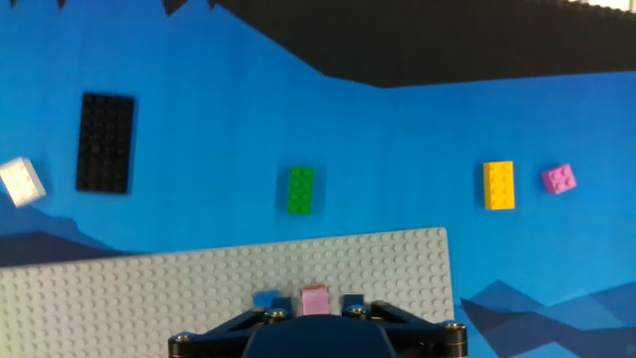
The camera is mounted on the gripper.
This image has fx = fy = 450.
<question>Jaw opening for the black studded plate?</question>
<answer>About 0.032 metres, judging by the image.</answer>
<question>Compute the depth of the black studded plate in camera coordinates.</question>
<answer>Maybe 0.296 metres.</answer>
<question>Give an estimate of the overall length of the black studded plate.</question>
<answer>0.062 metres, roughly.</answer>
